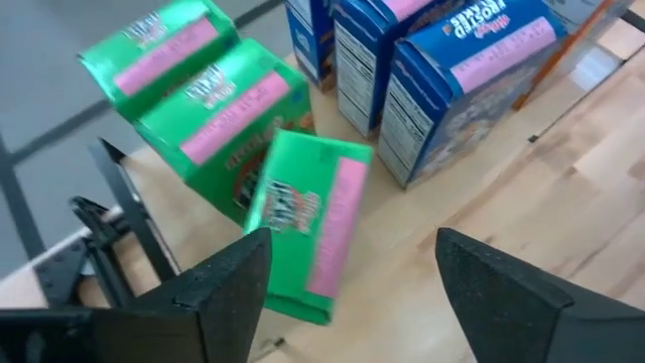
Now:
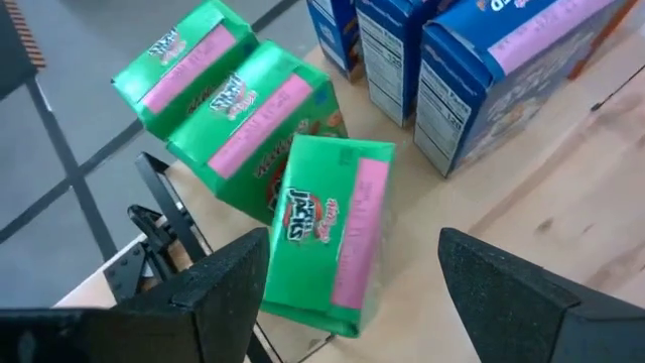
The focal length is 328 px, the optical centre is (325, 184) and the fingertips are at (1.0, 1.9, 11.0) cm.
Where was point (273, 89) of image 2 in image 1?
[252, 83]
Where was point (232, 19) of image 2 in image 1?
[216, 13]
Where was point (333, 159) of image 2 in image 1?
[314, 156]
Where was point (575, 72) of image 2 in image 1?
[519, 104]
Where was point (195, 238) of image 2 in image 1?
[150, 232]
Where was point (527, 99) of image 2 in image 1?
[480, 119]
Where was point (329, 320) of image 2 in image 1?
[302, 307]
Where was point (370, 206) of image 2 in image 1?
[348, 202]
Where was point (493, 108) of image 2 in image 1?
[451, 124]
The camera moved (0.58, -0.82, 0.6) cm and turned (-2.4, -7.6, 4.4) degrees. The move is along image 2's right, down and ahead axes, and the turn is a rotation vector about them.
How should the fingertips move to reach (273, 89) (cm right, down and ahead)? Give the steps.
Match in image 1: (252, 83)
Lens distortion: small
Without the rotation = (252, 83) rotated by (2.4, 7.6, -4.4) degrees = (288, 74)
Parallax in x = 288 - 273 = 15 px
Pixels from centre = 288 - 325 = -37 px
Depth = (focal length × move right - pixels from centre × move ahead) / parallax = (328 × 0.58 - (-37) × 0.6) / 15 = (190.24 - (-22.2)) / 15 = 212.44 / 15 = 14.2 cm
Right of the camera = (x - centre x) × depth / focal length = (273 - 325) × 14.2 / 328 = -2.3 cm
Down from the camera = (y - centre y) × depth / focal length = (89 - 184) × 14.2 / 328 = -4.1 cm
From the fingertips = (right, down, depth) - fingertips = (-2.3, -4.1, 14.2) - (1.0, 1.9, 11.0) = (-3.3, -6.0, 3.2) cm
Between the fingers? no
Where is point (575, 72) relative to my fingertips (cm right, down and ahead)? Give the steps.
Match in image 1: (519, 104)
Lens distortion: small
Without the rotation = (519, 104) rotated by (2.4, 7.6, -4.4) degrees = (578, 63)
Parallax in y = 63 - 72 = -9 px, too small to triangulate
Estimated depth ≈ 23.5 cm
Right of the camera ≈ 18.2 cm
Down from the camera ≈ -8.2 cm
From the fingertips = (right, down, depth) - fingertips = (18.2, -8.2, 23.5) - (1.0, 1.9, 11.0) = (17.2, -10.1, 12.5) cm
Between the fingers? no
